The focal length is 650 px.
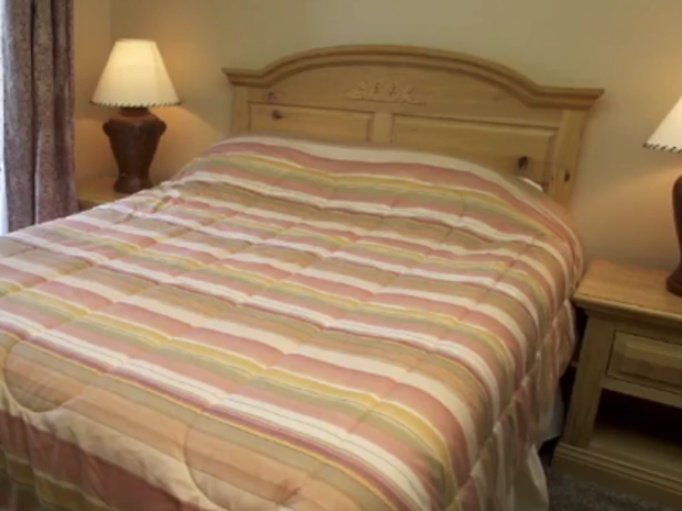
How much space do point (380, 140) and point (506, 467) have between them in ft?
4.88

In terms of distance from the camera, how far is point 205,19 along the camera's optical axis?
2926 millimetres

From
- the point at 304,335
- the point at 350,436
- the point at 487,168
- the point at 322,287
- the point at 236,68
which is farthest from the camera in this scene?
the point at 236,68

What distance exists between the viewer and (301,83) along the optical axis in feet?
8.98

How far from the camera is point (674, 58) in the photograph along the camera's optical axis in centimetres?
224

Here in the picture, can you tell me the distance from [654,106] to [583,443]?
1141 millimetres

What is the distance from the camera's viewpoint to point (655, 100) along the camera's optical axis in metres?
2.30

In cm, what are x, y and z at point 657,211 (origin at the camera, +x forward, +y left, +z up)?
(238, -108, 16)

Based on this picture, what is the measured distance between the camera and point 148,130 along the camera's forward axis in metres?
2.86

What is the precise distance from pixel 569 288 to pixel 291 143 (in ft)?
3.76

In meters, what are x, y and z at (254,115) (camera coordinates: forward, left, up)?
(2.87, 0.39, 0.64)

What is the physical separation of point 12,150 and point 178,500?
2183 mm

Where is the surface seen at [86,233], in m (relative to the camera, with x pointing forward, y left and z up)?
(1.93, 0.79, 0.07)

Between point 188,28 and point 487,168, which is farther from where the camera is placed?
point 188,28

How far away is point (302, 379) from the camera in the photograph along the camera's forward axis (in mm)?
1210

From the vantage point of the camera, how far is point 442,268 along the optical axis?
6.10 ft

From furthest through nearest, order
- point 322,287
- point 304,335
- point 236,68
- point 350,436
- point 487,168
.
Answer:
point 236,68 > point 487,168 > point 322,287 > point 304,335 > point 350,436

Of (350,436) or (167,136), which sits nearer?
(350,436)

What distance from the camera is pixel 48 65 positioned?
8.64ft

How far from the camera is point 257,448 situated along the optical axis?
40.1 inches

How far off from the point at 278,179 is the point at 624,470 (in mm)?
1463

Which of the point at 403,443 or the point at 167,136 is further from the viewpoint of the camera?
the point at 167,136

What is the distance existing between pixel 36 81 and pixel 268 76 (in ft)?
3.32
